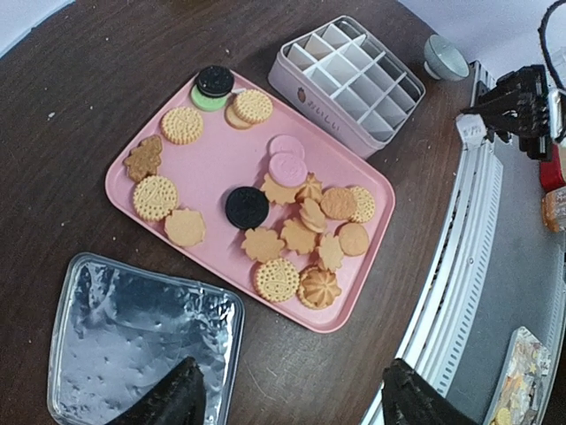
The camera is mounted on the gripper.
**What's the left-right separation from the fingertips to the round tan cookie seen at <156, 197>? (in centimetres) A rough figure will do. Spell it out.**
Left fourteen centimetres.

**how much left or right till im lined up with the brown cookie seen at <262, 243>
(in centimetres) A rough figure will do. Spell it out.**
Left three centimetres.

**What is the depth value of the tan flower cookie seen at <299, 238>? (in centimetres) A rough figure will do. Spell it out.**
Thirty-one centimetres.

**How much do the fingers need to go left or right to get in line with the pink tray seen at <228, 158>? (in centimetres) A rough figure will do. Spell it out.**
Left seven centimetres.

